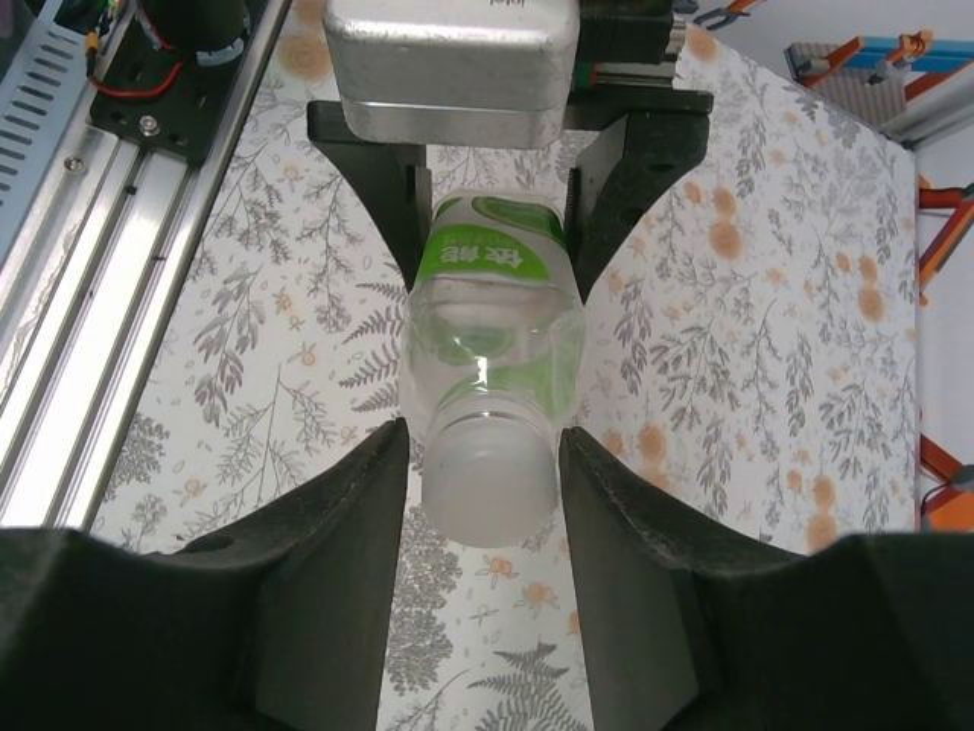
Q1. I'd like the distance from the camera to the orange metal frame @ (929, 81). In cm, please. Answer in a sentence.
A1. The range from the camera to the orange metal frame @ (929, 81) is 71.0 cm.

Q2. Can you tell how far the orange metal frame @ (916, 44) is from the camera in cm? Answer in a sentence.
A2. The photo places the orange metal frame @ (916, 44) at a depth of 66.9 cm.

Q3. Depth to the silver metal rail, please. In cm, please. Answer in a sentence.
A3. In this image, the depth of the silver metal rail is roughly 36.8 cm.

